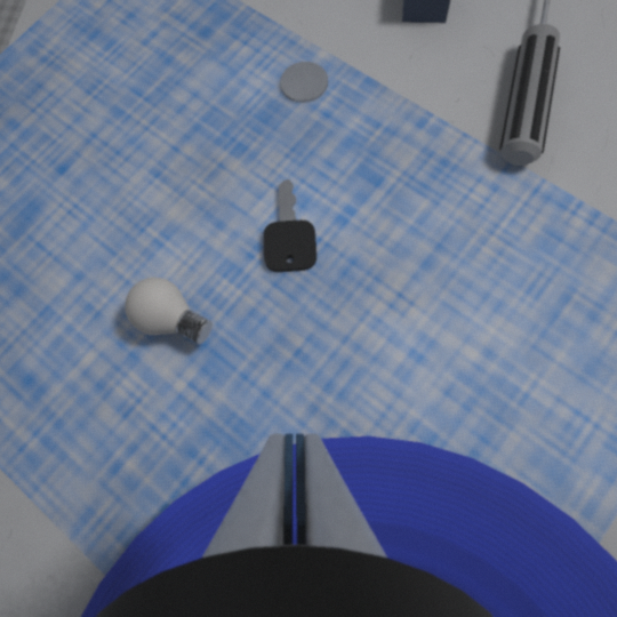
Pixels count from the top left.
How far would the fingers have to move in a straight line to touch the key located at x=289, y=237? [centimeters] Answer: 16.6 centimeters
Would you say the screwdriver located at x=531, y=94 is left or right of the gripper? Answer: Right
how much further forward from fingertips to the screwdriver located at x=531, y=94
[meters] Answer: 0.192 meters
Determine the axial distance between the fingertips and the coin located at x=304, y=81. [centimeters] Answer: 23.0 centimeters
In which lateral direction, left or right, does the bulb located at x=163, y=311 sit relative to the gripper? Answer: Left
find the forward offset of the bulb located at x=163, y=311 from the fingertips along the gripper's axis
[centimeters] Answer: 12.6 centimeters
